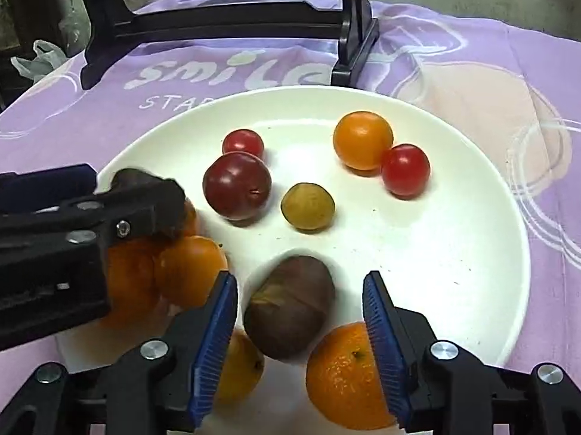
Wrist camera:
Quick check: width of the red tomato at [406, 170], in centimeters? 2.9 centimeters, roughly.
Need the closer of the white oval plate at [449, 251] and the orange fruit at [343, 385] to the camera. Closer: the orange fruit
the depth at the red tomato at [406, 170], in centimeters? Maybe 20.2 centimeters.
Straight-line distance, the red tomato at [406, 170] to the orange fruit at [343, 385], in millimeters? About 126 millimeters apart.
